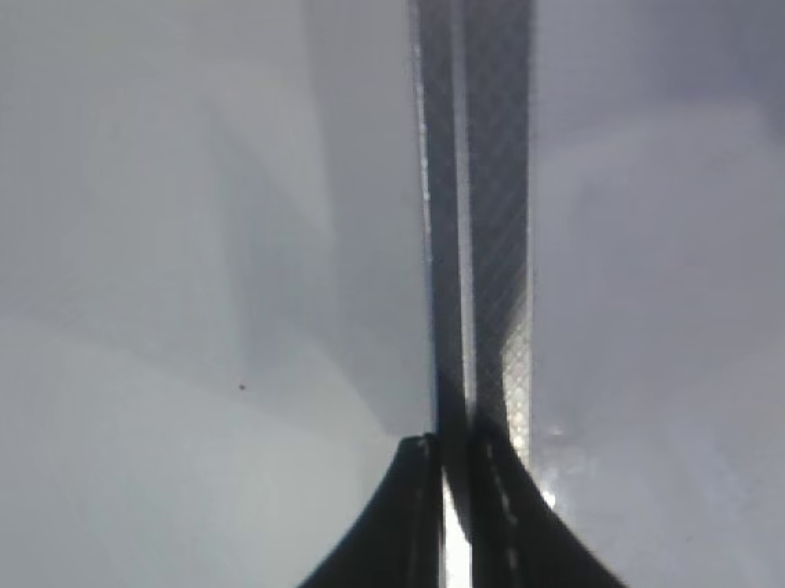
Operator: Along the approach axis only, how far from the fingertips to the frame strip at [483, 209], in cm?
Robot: about 0.6 centimetres
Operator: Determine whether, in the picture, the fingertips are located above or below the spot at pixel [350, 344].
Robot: below
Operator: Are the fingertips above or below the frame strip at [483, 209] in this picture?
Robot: below
